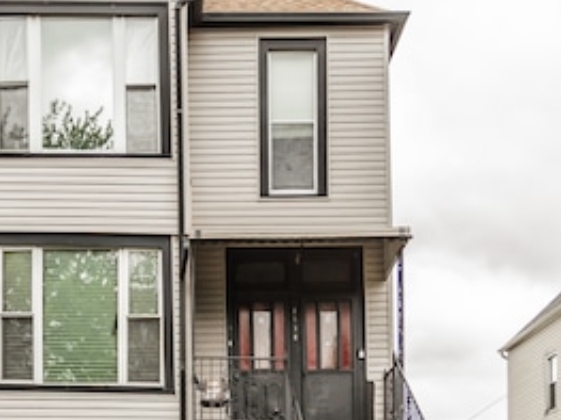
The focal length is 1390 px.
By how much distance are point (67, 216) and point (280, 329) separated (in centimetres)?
384

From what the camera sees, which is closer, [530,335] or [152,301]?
[152,301]

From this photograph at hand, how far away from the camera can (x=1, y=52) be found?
17.6m

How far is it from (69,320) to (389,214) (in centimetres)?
475

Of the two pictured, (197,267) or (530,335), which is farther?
(530,335)

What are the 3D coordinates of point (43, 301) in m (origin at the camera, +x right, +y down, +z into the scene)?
(-2.97, 1.15, 17.29)

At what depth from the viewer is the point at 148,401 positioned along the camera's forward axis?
678 inches

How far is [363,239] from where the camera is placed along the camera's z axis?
19.0 metres

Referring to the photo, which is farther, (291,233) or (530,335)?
(530,335)

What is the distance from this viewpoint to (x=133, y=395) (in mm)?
17208

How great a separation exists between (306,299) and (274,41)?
12.0 feet

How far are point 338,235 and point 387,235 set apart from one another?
27.2 inches

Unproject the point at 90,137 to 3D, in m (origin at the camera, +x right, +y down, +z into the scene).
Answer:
(-2.43, -0.93, 17.67)

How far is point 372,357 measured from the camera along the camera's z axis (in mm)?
19597

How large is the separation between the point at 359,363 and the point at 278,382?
145cm

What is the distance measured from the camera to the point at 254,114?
19387 mm

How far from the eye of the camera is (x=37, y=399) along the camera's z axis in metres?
17.0

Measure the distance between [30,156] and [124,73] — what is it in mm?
1607

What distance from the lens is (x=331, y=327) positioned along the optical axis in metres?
19.7

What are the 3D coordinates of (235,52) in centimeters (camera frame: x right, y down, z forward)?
(-63, -220, 1946)

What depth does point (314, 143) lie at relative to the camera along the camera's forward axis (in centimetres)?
1944
